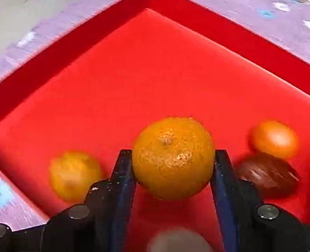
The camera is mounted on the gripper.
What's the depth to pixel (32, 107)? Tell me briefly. In camera coordinates, pixel (32, 107) has a depth of 0.204 m.
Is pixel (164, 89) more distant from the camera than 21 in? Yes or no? No.
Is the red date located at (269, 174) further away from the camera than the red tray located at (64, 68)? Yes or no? No.
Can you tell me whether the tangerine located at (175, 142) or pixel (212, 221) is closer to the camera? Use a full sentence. Comparing the tangerine located at (175, 142) with pixel (212, 221), the nearer to the camera is the tangerine located at (175, 142).
